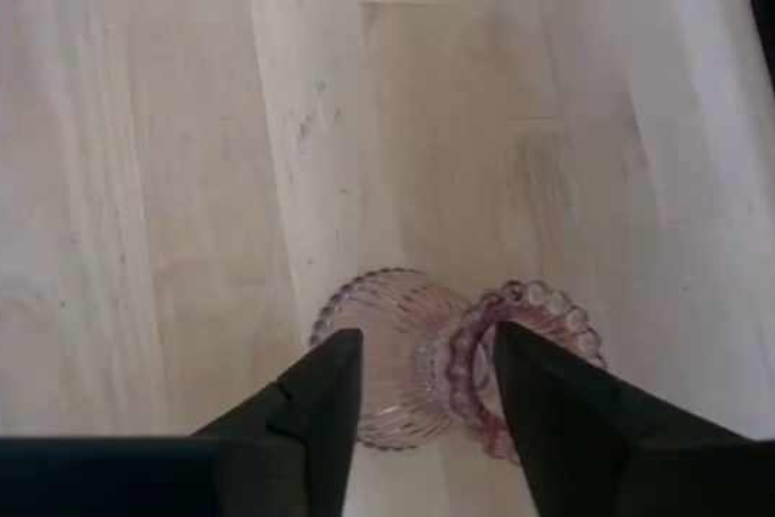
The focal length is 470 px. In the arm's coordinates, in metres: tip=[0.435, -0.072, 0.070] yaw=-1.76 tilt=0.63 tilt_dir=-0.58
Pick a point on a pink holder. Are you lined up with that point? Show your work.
Pink holder: at (422, 352)
Going straight down, the gripper lands at: (370, 349)
Error right in the picture ≈ 0.018 m
Error up in the picture ≈ -0.001 m
Picture right, in the arm's axes = (cos(yaw), sin(yaw)) = (cos(-1.76), sin(-1.76)) = (-0.188, -0.982)
Picture up, in the arm's axes = (-sin(yaw), cos(yaw)) = (0.982, -0.188)
Move = error right · picture right + error up · picture up = 0.018 · (-0.188, -0.982) + (-0.001) · (0.982, -0.188) = (-0.004, -0.017) m
Target = tip + move = (0.435, -0.072) + (-0.004, -0.017) = (0.431, -0.089) m
Distance to move = √((-0.004)² + (-0.017)²) = 0.017 m
Lined up (within 0.02 m)? 0.017 < 0.02, so yes
